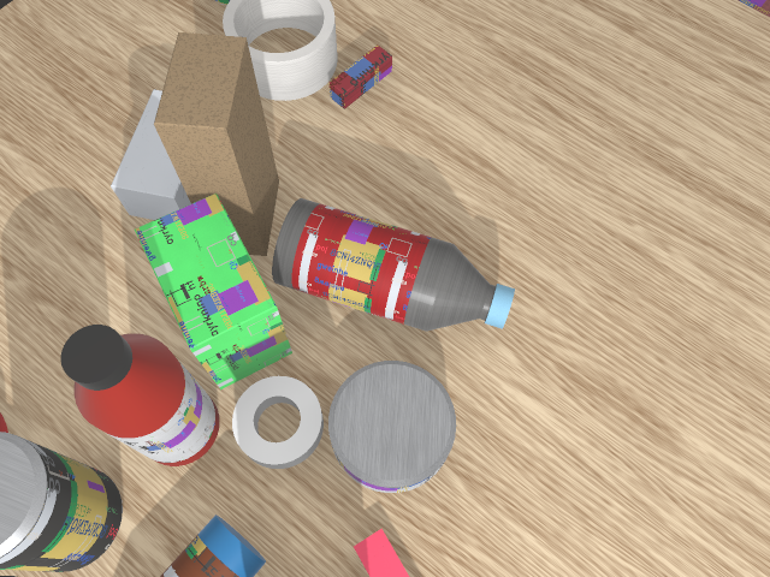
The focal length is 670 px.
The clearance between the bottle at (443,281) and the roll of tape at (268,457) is 6.1cm.
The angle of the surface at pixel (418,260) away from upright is 89 degrees.
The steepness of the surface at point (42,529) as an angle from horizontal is 90 degrees.
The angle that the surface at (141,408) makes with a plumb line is 25 degrees.
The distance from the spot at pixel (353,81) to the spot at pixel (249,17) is 11.4cm.
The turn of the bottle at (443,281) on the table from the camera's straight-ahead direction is 74 degrees.
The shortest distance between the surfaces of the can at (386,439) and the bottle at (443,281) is 2.7cm.
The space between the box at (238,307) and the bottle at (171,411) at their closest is 0.9cm.
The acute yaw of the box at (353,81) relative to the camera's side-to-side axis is 46 degrees.
